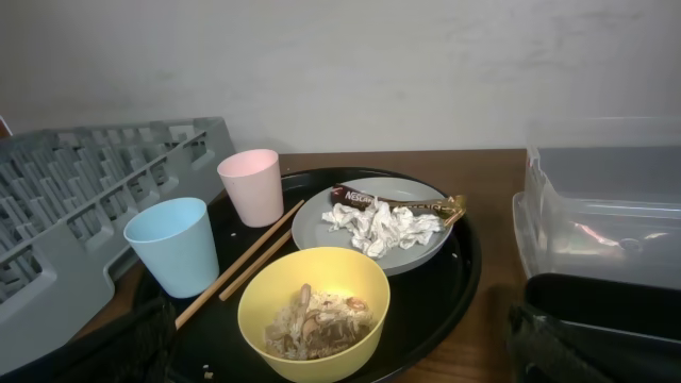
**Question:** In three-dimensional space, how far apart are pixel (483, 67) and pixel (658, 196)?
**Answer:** Roughly 0.279 m

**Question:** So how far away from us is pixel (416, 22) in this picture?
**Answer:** Roughly 0.523 m

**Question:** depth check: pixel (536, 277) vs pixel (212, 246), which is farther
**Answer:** Pixel (212, 246)

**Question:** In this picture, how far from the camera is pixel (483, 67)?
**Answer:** Roughly 0.530 m

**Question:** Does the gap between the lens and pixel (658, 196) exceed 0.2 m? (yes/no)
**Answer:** Yes

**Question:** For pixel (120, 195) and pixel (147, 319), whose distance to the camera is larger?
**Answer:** Pixel (120, 195)

